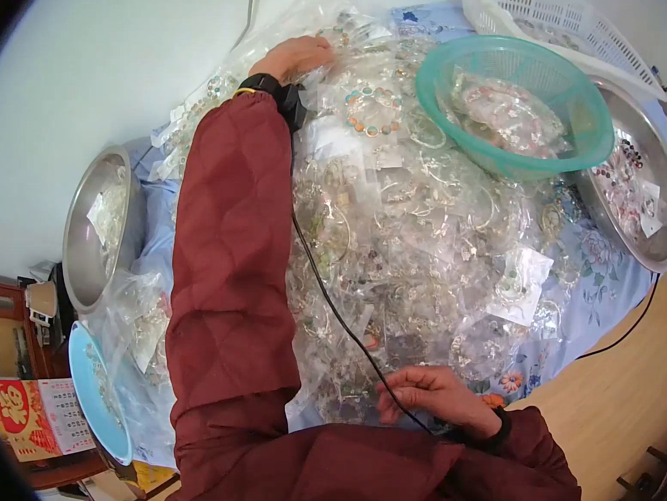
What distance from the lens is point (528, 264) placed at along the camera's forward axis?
26.3 centimetres

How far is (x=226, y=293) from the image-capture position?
162 millimetres

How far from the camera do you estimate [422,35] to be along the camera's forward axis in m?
0.373

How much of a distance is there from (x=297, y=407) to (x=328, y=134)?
363 mm

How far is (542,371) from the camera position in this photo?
0.258 meters

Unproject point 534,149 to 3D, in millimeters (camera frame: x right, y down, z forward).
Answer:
(218, -112, 211)

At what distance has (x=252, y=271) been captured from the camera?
0.179m

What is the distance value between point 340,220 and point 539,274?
0.266 meters

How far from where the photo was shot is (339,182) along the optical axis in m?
0.254

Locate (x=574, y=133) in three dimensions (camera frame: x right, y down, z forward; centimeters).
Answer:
(30.3, -15.1, 20.3)

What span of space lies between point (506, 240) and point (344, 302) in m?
0.203

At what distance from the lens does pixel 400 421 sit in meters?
0.272

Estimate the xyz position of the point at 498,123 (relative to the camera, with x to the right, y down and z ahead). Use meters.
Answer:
(0.183, -0.144, 0.230)

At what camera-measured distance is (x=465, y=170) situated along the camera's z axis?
0.811 ft

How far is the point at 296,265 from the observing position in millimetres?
289

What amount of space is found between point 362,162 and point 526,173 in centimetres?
17.3
